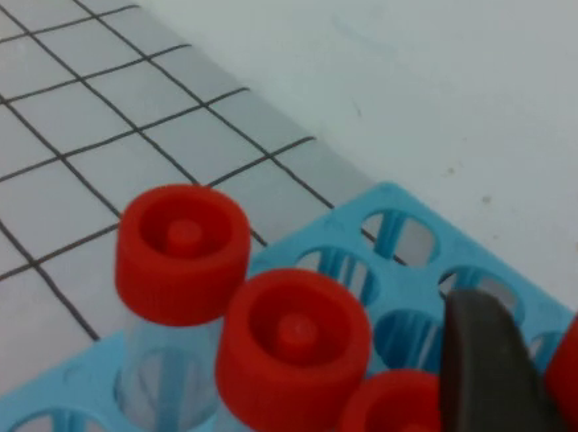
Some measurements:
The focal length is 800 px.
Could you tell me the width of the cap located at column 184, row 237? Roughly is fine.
0.03 m
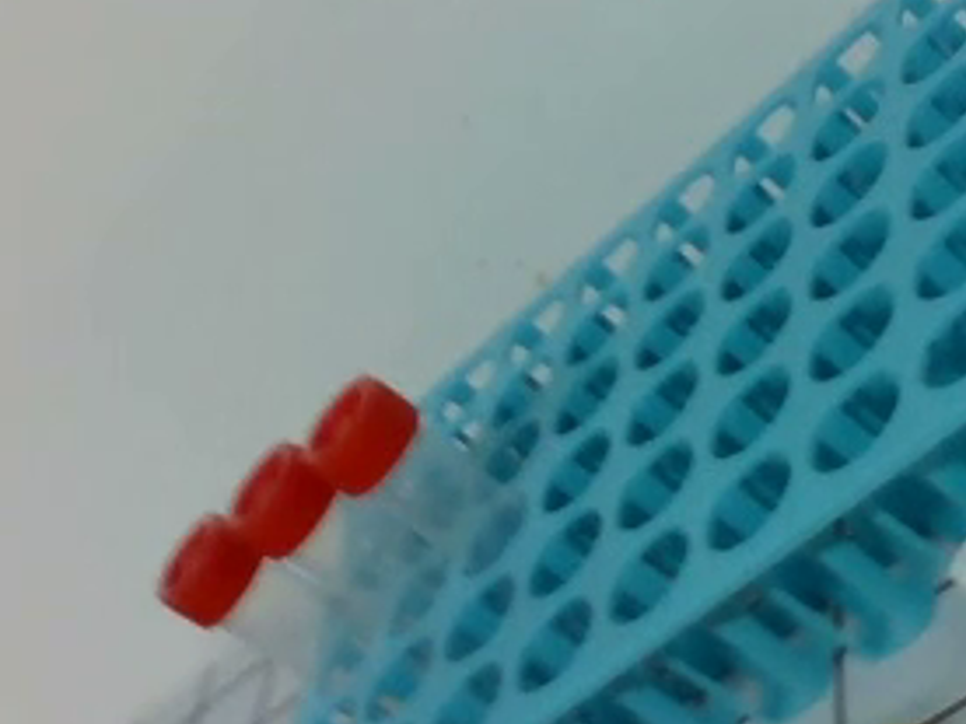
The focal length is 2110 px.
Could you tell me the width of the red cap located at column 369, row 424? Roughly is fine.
0.03 m
